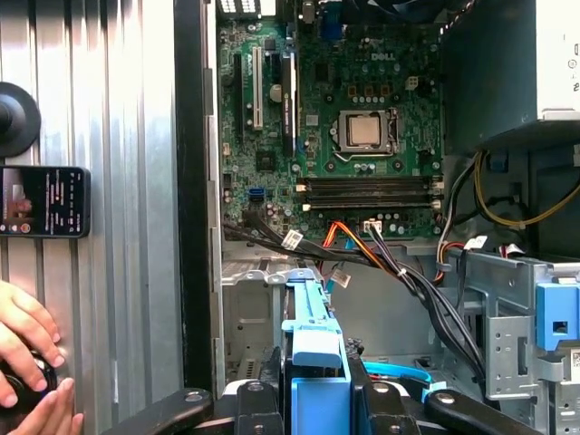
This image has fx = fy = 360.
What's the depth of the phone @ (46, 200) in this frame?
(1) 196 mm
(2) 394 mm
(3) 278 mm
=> 2
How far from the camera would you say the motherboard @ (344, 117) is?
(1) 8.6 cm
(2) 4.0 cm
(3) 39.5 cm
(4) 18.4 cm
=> 3
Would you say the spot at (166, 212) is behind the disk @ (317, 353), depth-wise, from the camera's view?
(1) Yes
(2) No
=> 1
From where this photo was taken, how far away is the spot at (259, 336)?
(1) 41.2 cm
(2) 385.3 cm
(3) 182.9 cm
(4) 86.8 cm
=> 1
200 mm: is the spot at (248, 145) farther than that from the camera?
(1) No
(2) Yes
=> 2
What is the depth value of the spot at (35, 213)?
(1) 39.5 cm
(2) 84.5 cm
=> 1
